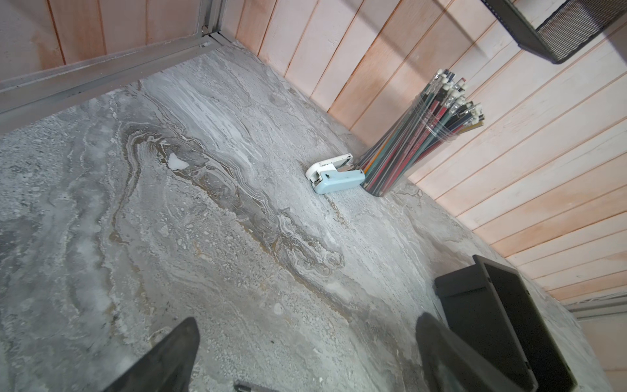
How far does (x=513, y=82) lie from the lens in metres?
0.38

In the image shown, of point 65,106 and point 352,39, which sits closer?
point 65,106

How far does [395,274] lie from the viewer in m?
0.32

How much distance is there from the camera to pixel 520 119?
411 millimetres

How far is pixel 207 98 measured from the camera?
0.31 metres

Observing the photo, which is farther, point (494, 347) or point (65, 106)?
point (494, 347)

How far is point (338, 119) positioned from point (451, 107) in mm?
265

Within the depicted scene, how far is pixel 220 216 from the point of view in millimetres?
233

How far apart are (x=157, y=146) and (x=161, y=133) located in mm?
19

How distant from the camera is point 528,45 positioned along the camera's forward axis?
280 mm

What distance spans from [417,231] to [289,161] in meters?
0.27

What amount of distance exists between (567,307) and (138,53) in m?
1.15

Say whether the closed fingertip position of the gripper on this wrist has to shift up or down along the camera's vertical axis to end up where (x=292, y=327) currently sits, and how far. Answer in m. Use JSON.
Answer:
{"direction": "down", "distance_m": 0.065}

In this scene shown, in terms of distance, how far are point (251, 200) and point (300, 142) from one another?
150mm

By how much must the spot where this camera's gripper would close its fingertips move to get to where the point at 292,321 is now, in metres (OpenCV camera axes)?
(-0.016, 0.061, 0.118)

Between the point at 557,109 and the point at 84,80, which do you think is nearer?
the point at 84,80

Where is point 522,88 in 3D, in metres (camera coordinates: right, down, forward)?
(0.376, -0.183, 0.384)

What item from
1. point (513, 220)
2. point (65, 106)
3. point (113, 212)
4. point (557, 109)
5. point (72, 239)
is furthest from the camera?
point (513, 220)

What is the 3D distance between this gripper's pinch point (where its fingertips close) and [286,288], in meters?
0.14

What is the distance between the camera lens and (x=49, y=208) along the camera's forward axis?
167mm

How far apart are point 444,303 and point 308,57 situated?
48.5 cm

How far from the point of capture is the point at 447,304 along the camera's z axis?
331mm

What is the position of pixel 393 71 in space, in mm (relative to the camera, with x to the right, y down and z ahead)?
(164, -232, 424)

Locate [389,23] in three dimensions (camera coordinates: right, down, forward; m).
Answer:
(0.142, -0.289, 0.385)

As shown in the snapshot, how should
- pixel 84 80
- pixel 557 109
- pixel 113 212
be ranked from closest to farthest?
pixel 113 212 < pixel 84 80 < pixel 557 109

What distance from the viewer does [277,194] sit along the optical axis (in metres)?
0.29

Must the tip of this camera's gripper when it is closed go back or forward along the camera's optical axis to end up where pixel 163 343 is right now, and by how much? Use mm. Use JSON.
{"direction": "back", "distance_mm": 20}
